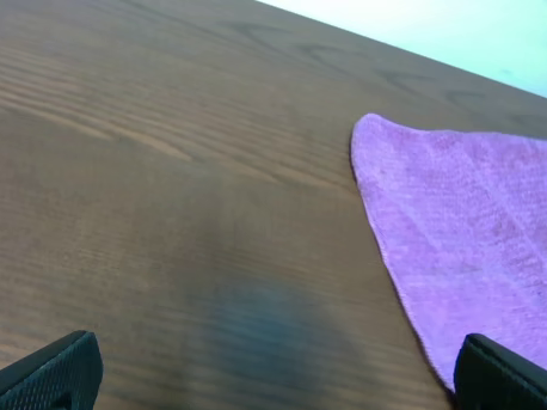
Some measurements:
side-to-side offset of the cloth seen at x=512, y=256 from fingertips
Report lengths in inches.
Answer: Right: 8.4in.
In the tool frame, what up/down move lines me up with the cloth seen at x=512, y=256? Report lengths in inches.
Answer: Down: 4.4in.
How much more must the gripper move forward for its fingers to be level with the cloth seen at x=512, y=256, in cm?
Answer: 22.4cm.
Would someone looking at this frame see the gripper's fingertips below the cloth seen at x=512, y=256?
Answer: Yes.
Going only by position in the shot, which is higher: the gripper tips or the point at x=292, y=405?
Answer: The gripper tips.
